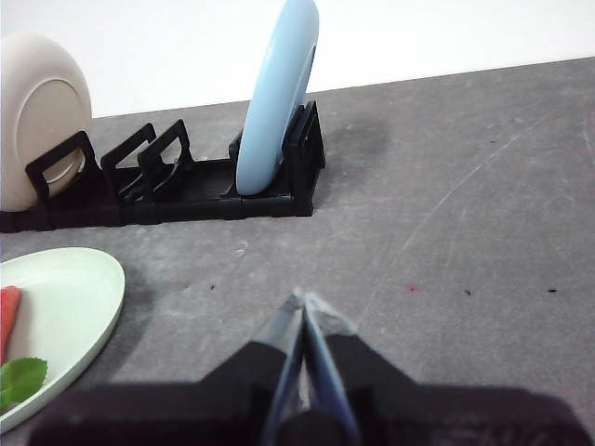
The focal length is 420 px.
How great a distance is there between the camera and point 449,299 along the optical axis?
0.289 metres

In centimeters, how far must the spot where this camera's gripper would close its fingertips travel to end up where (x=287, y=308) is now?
1.8

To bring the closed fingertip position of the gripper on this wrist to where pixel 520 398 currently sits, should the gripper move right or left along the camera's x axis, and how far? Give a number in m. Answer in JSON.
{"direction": "right", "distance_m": 0.029}

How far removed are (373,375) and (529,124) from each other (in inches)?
19.66

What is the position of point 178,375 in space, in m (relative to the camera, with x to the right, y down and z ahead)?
(-0.082, 0.101, 0.275)

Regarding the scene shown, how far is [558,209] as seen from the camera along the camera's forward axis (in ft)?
1.146

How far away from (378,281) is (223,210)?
0.188 meters

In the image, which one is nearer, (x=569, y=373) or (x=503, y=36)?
(x=569, y=373)

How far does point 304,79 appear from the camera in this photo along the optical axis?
0.376 metres

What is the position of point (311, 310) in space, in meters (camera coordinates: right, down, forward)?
(0.002, 0.024, 0.115)

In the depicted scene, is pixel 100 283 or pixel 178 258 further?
pixel 178 258

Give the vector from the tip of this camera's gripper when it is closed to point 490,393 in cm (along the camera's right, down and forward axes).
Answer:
(2.5, -0.2, -7.6)

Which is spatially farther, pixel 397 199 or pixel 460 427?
pixel 397 199

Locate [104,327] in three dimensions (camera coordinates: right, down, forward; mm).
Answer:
(-138, 73, 290)

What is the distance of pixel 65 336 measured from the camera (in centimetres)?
32.1

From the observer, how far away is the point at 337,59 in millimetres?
733

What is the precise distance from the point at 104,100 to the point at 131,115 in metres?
0.067

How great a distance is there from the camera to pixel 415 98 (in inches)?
25.15

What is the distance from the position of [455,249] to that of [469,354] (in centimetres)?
10.2

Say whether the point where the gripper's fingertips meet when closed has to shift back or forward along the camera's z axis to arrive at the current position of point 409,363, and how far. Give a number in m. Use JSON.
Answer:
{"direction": "forward", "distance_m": 0.118}

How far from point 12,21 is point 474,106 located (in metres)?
0.832

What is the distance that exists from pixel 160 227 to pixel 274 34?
232 mm

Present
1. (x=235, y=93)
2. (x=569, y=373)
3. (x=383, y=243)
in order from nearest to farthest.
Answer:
(x=569, y=373), (x=383, y=243), (x=235, y=93)

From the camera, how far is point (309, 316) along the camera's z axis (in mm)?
111

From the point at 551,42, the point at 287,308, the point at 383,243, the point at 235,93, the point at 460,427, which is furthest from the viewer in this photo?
the point at 235,93

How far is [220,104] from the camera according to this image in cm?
80.0

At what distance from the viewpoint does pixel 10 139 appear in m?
0.413
